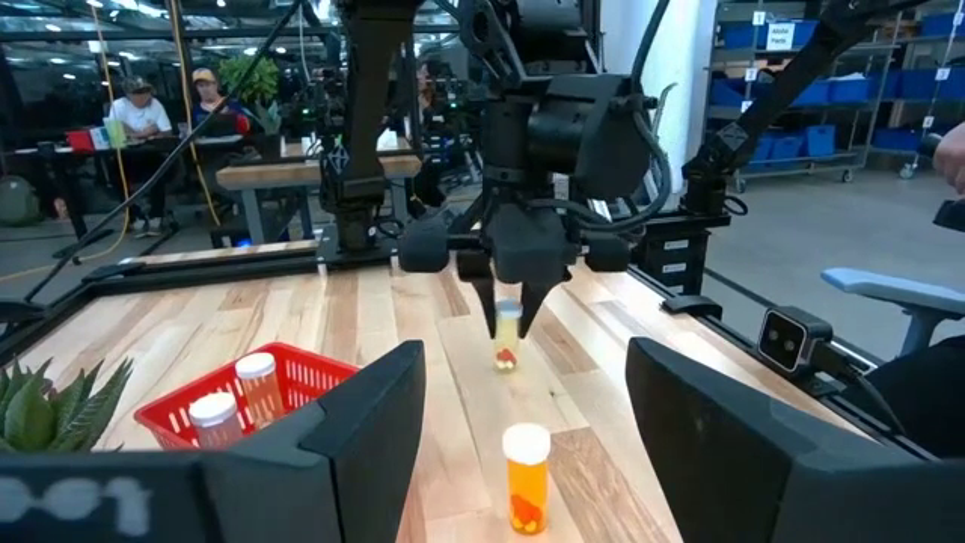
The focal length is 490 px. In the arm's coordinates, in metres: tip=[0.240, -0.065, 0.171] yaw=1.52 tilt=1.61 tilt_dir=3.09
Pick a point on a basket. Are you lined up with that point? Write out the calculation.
Basket: at (312, 374)
Going straight down, the gripper lands: below the picture
Offset right in the picture ≈ -0.153 m
Offset up in the picture ≈ 0.243 m
Picture right, in the arm's axes = (cos(yaw), sin(yaw)) = (cos(1.52), sin(1.52)) = (0.051, 0.999)
Picture up, in the arm's axes = (-sin(yaw), cos(yaw)) = (-0.999, 0.051)
Move = offset right · picture right + offset up · picture up = -0.153 · (0.051, 0.999) + 0.243 · (-0.999, 0.051) = (-0.251, -0.140) m
Goal = tip + move = (0.240, -0.065) + (-0.251, -0.140) = (-0.011, -0.205) m
Distance to move = √((-0.251)² + (-0.140)²) = 0.287 m
Lined up (within 0.02 m)? 0.287 ≥ 0.02, so no
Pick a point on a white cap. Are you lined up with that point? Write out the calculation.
White cap: at (528, 436)
Going straight down, the gripper lands: below the picture
Offset right in the picture ≈ 0.009 m
Offset up in the picture ≈ 0.135 m
Picture right, in the arm's axes = (cos(yaw), sin(yaw)) = (cos(1.52), sin(1.52)) = (0.051, 0.999)
Picture up, in the arm's axes = (-sin(yaw), cos(yaw)) = (-0.999, 0.051)
Move = offset right · picture right + offset up · picture up = 0.009 · (0.051, 0.999) + 0.135 · (-0.999, 0.051) = (-0.134, 0.016) m
Goal = tip + move = (0.240, -0.065) + (-0.134, 0.016) = (0.106, -0.049) m
Distance to move = √((-0.134)² + 0.016²) = 0.135 m
Lined up (within 0.02 m)? 0.135 ≥ 0.02, so no
